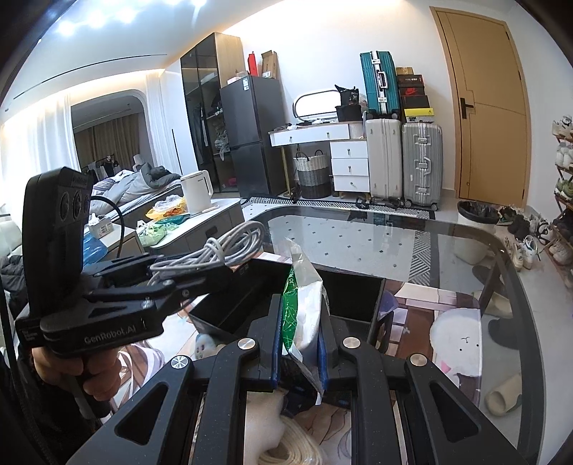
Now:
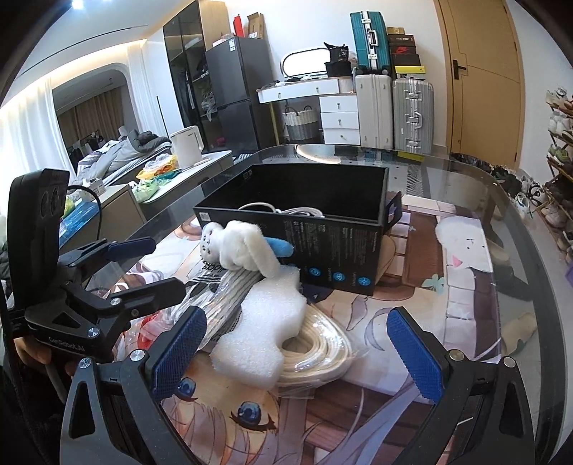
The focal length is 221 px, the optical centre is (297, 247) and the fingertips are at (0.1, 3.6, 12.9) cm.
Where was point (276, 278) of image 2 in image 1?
[261, 403]
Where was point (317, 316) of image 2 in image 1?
[295, 432]
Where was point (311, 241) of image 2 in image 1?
[296, 368]
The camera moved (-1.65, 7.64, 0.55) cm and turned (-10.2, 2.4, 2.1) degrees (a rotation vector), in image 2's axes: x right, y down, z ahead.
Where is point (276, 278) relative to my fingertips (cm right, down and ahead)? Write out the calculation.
In image 1: (261, 403)
Lens distortion: too large to triangulate
Depth ≈ 15.2 cm
Right of the camera = (x - centre x) * depth / focal length = (276 - 297) * 15.2 / 221 = -1.4 cm
Down from the camera = (y - centre y) * depth / focal length = (278 - 247) * 15.2 / 221 = 2.1 cm
From the fingertips = (right, down, depth) - fingertips = (-1.4, 2.1, 15.2) - (0.1, 3.6, 12.9) = (-1.5, -1.5, 2.3) cm
Is that point where the fingertips would close? no
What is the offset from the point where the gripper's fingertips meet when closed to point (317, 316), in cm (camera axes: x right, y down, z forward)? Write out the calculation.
In image 1: (295, 432)
Lens distortion: too large to triangulate
Depth ≈ 15.2 cm
Right of the camera ≈ 1.4 cm
Down from the camera ≈ 4.9 cm
From the fingertips = (right, down, depth) - fingertips = (1.4, 4.9, 15.2) - (0.1, 3.6, 12.9) = (1.3, 1.3, 2.3) cm
Is that point where the fingertips would close? no
